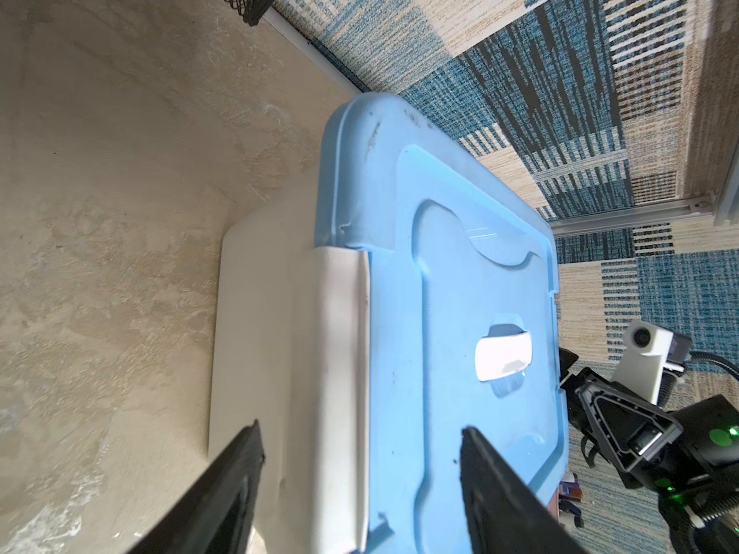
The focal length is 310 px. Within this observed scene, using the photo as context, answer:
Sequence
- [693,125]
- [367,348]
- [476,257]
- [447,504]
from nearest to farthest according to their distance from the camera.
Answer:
[367,348] → [447,504] → [476,257] → [693,125]

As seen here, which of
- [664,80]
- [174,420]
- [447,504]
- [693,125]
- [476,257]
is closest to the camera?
[447,504]

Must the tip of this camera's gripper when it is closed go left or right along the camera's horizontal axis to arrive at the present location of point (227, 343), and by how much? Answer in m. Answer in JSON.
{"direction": "left", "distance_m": 0.099}

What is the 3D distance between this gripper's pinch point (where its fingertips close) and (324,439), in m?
0.025

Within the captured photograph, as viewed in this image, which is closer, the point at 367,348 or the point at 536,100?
the point at 367,348

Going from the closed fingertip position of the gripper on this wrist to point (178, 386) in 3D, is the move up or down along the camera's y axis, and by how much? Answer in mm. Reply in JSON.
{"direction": "down", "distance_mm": 27}

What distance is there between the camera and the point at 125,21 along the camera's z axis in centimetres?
21.1

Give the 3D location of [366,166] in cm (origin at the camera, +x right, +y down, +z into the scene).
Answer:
(-0.2, -4.4, 13.0)

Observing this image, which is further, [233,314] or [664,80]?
[664,80]

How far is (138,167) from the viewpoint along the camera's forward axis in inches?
8.39

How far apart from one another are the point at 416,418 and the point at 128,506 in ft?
0.660

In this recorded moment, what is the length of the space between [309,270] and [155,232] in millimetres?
162

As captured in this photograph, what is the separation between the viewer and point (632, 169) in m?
0.571

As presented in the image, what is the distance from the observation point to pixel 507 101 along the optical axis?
1.461 feet

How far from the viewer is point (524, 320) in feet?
0.859

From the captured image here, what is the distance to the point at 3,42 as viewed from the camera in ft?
0.547

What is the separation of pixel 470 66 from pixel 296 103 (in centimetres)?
23.4

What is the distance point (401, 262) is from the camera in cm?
14.5

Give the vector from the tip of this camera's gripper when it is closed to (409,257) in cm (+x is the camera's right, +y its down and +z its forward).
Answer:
(2.2, -5.7, 5.5)

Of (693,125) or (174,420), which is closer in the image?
(174,420)

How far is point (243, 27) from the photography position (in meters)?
0.281

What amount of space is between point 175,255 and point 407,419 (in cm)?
19.9

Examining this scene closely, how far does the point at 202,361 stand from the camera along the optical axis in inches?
9.41

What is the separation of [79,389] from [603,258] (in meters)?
0.909

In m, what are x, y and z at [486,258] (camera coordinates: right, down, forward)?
(0.078, -0.012, 0.211)

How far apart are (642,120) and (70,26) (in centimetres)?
65.5

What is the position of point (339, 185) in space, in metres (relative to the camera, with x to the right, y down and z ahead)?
(-0.013, -0.036, 0.130)
